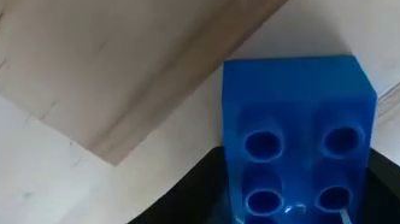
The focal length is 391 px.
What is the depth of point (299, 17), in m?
0.080
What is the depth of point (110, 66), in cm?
8.5
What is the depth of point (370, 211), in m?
0.081
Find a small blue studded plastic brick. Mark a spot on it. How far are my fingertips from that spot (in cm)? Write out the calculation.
Where the fingertips would meet: pixel (289, 162), depth ≈ 10.9 cm
Small blue studded plastic brick: pixel (298, 174), depth ≈ 8.2 cm
Forward = object depth - fingertip depth = 8.2 - 10.9 = -2.7 cm
Right of the fingertips ≈ -0.1 cm
Down from the fingertips ≈ -0.2 cm
Distance = √(forward² + right² + down²) = √((-2.7)² + (-0.1)² + (-0.2)²) = 2.7 cm
